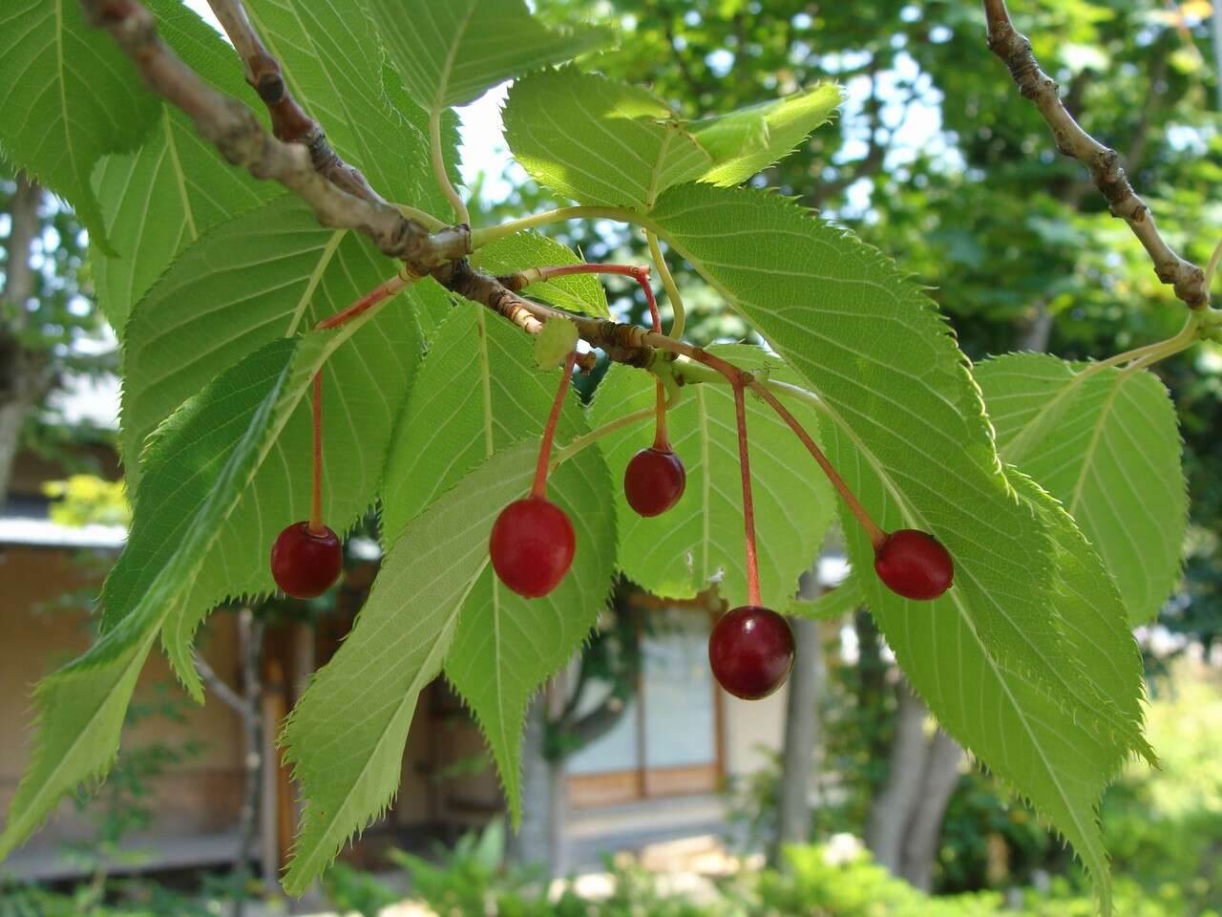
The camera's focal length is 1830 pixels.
1. Which thing is bigger actually, the cherry stem at (787, 417) or the green leaf at (912, 463)?
The green leaf is bigger in reality.
2. Tell me how wide the red cherry at (532, 545) is.
Best guess: 1.0 cm.
3. Find the depth of the cherry stem at (787, 417).
Approximately 20.8 cm.
